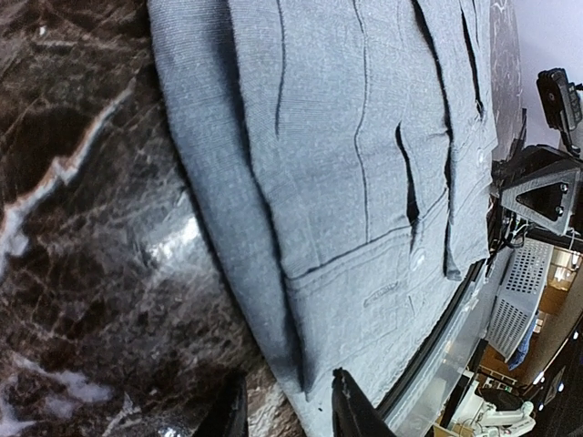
If I'm looking through this camera, how far away is the grey shirt @ (346, 164)? Reply in plain English.

88 mm or so.

If I'm looking through this camera, how far away is pixel (326, 268)? Reply in plain English.

88 mm or so.

If I'm looking through this camera, how far away is pixel (496, 268)? Reply in plain English.

465 mm or so.

If I'm looking through this camera, how far away is pixel (452, 398)? Reply in plain English.

640 mm or so.

If I'm looking through this camera, how far away is pixel (452, 320)? Reply in plain English.

292 mm or so.

If I'm looking through this camera, how far away is pixel (506, 119)? Reply in plain English.

302 mm or so.

